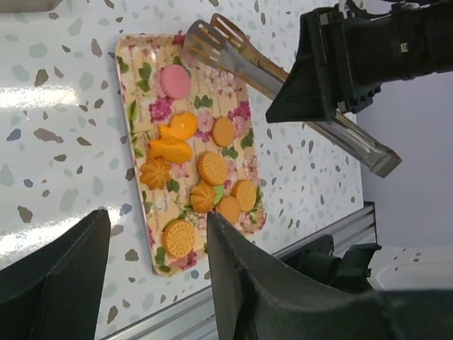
### In the picture, does the large round orange cookie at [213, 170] sit to the left or to the right of the jaws of the gripper?
right

### Which direction should the gripper move sideways to give the floral tray at [219, 94] a wide berth?
left

### In this photo, which way must the large round orange cookie travel vertically to reach the floral tray at [219, 94]: up or down?
up

